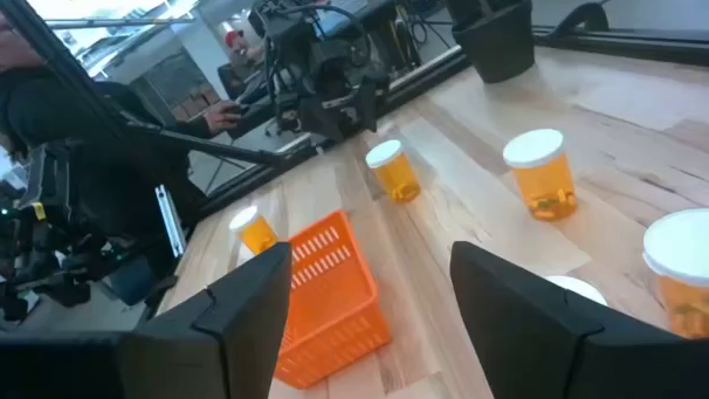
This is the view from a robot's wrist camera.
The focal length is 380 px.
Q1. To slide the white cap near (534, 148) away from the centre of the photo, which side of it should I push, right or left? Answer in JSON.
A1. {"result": "left"}

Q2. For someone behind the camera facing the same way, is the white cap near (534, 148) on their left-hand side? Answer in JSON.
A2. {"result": "no"}

